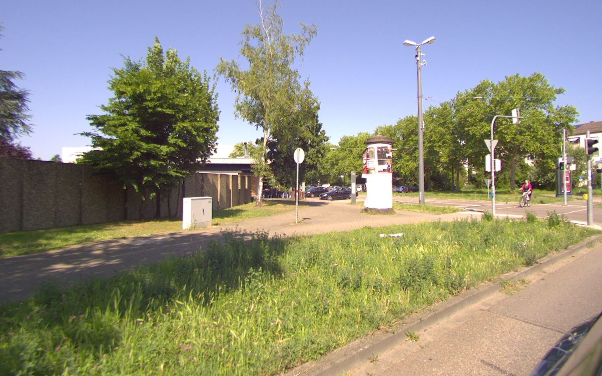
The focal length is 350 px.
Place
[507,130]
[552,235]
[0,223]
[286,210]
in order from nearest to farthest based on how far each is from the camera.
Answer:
[552,235] → [0,223] → [286,210] → [507,130]

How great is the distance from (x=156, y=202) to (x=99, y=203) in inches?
131

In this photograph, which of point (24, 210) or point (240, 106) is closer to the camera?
point (24, 210)

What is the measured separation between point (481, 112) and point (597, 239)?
1739 inches

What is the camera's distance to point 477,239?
27.1ft

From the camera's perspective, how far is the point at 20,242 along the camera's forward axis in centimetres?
865

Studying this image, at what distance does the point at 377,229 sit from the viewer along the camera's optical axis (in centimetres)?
1067

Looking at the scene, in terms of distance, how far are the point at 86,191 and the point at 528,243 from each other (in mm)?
14485

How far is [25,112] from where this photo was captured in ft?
105

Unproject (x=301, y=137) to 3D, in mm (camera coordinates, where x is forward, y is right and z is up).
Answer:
(27603, 43, 3877)

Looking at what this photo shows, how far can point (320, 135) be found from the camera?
27810mm

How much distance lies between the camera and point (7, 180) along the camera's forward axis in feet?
36.5

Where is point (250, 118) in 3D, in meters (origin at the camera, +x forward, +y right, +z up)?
(23.01, -3.44, 4.48)

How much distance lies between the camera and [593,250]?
7.65m

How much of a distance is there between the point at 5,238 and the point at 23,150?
2483cm

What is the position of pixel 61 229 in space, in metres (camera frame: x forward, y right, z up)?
(11.21, -7.97, -1.34)

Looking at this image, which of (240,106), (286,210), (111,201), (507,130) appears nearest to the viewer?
(111,201)

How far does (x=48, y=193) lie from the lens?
12144mm

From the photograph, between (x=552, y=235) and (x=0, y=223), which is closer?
(x=552, y=235)

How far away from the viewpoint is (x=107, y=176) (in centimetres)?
1432

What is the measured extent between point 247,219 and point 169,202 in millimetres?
5513

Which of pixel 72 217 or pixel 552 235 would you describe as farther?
pixel 72 217

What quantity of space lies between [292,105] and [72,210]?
12869 mm
